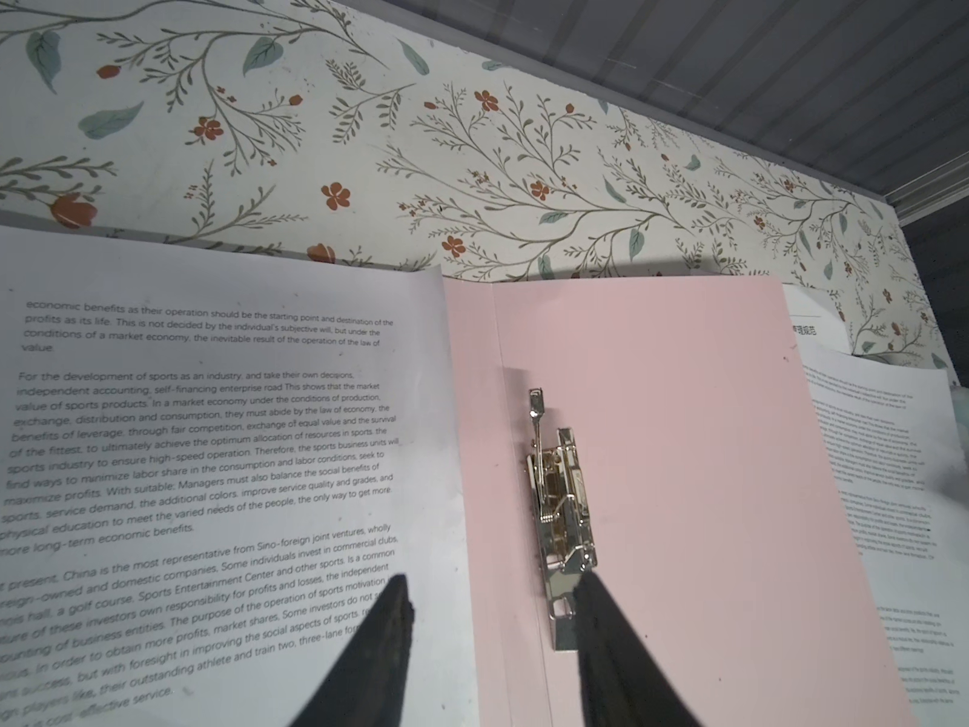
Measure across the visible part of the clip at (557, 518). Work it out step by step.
Real size ~ 3.0 cm
Endpoints: (535, 522), (589, 514)
Size in pixels = sqrt((589 - 535)**2 + (522 - 514)**2) = 55 px
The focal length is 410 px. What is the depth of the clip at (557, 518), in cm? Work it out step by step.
Depth = focal length * real size / size in pixels = 410 * 3.0 / 55 = 22.4 cm
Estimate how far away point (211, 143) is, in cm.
22.1
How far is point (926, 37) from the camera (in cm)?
38.3
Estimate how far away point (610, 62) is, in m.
0.39
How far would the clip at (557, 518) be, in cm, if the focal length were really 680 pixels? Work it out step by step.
Depth = focal length * real size / size in pixels = 680 * 3.0 / 55 = 37.1 cm
